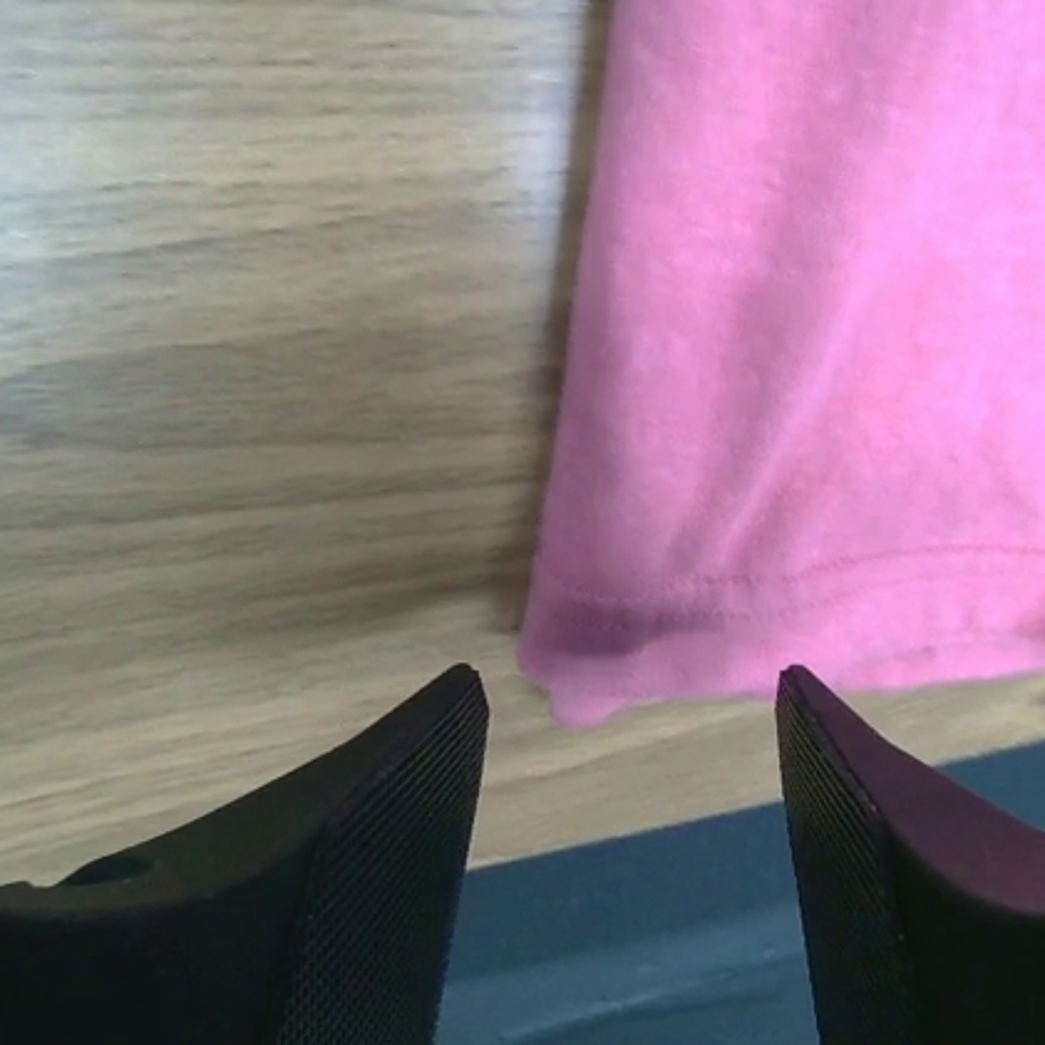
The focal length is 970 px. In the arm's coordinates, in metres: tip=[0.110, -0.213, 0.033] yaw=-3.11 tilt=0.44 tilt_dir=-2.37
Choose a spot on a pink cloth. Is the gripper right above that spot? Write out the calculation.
Pink cloth: pixel (1013, 333)
Going straight down, the gripper lands at: (593, 608)
Gap right in the picture ≈ 0.081 m
Gap up in the picture ≈ 0.035 m
Picture right, in the arm's axes = (cos(yaw), sin(yaw)) = (cos(-3.11), sin(-3.11)) = (-1.000, -0.032)
Picture up, in the arm's axes = (-sin(yaw), cos(yaw)) = (0.032, -1.000)
Move = gap right × picture right + gap up × picture up = 0.081 × (-1.000, -0.032) + 0.035 × (0.032, -1.000) = (-0.080, -0.038) m
Goal = tip + move = (0.110, -0.213) + (-0.080, -0.038) = (0.030, -0.251) m
Length of the move = √((-0.080)² + (-0.038)²) = 0.089 m
Lined up (within 0.02 m)? 0.089 ≥ 0.02, so no
